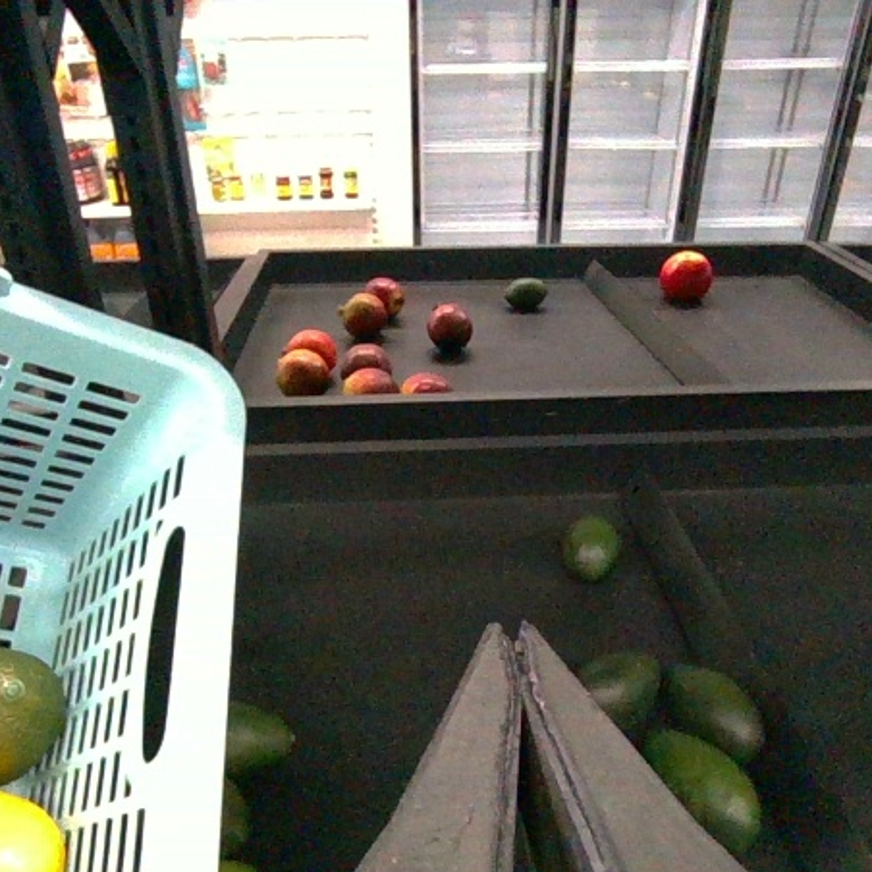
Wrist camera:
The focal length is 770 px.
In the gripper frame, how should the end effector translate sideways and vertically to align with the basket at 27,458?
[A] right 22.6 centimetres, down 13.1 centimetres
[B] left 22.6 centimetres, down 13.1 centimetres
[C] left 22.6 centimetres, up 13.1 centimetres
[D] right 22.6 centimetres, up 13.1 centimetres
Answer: B
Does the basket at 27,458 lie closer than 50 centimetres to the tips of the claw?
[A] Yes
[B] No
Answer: A
